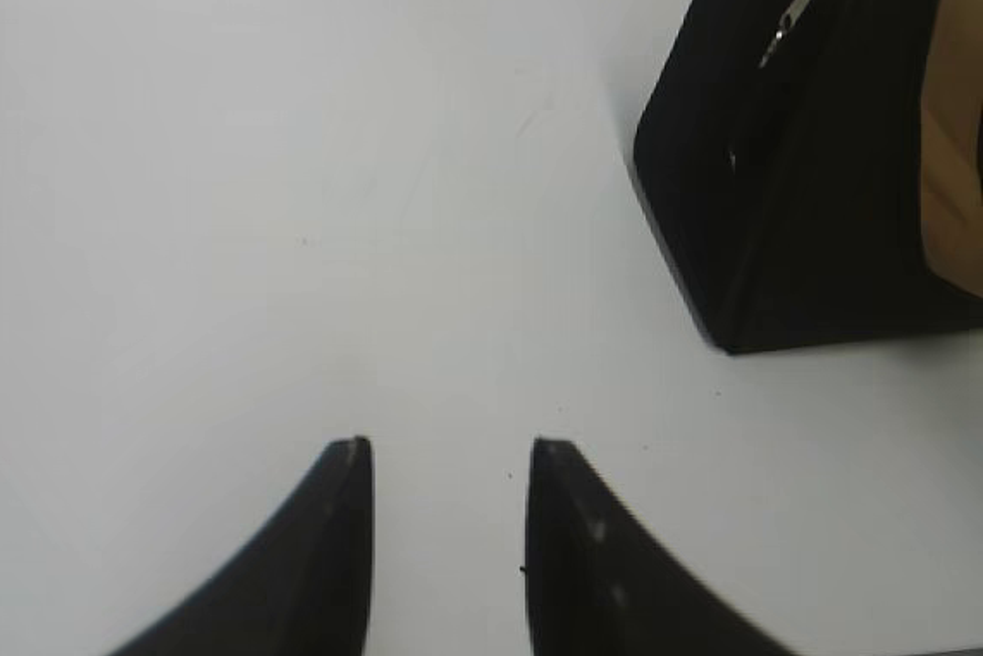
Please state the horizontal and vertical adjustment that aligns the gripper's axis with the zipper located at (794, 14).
Right by 14 centimetres / up by 5 centimetres
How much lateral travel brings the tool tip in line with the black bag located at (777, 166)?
Right by 14 centimetres
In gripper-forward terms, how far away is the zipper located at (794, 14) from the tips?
Approximately 25 centimetres
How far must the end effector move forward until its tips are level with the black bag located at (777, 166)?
Approximately 26 centimetres
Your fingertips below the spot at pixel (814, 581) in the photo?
No
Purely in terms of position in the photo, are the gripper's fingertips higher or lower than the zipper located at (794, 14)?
Lower
